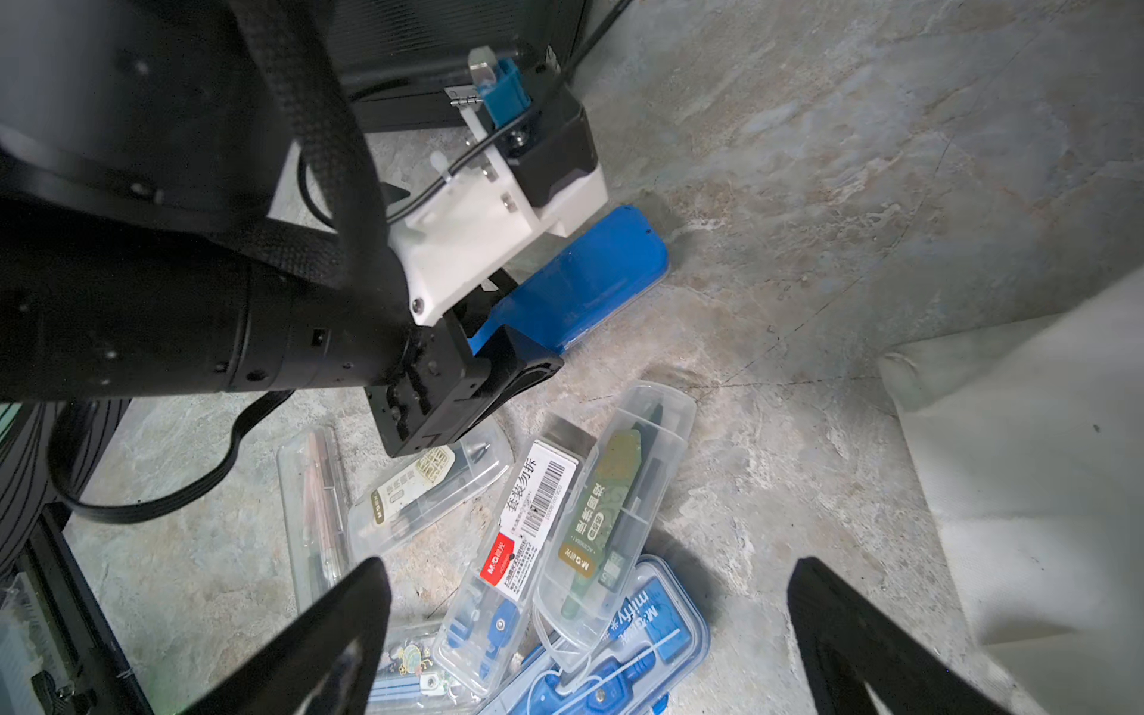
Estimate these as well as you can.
Taking the camera as the origin, where is the barcode label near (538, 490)? Express it as x, y, z in cm along x right, y down, z forward. -2.4, 7.5, 23.4
